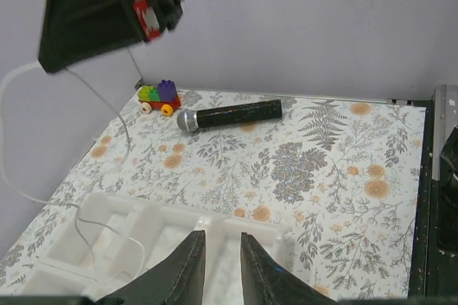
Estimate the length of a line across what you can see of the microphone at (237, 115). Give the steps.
True size ≈ 22.6 cm
Opposite edges: (177, 122), (281, 110)
Size in the image = √((281 - 177)² + (122 - 110)²) = 105 px
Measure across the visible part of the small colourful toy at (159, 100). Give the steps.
True size ≈ 6.8 cm
Opposite edges: (155, 86), (163, 114)
Size in the image = √((163 - 155)² + (114 - 86)²) = 29 px
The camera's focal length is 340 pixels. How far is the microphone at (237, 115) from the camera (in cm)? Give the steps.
Distance from the camera = focal length × true size / size in the image = 340 × 22.6 / 105 = 73.2 cm
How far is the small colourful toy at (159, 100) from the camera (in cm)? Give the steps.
Distance from the camera = focal length × true size / size in the image = 340 × 6.8 / 29 = 79.7 cm
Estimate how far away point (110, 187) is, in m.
0.715
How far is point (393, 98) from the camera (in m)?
0.743
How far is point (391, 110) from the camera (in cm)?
69.0
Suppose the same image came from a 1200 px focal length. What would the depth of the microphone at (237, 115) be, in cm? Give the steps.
Distance from the camera = focal length × true size / size in the image = 1200 × 22.6 / 105 = 258.3 cm
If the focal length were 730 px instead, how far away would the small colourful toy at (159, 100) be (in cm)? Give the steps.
Distance from the camera = focal length × true size / size in the image = 730 × 6.8 / 29 = 171.2 cm
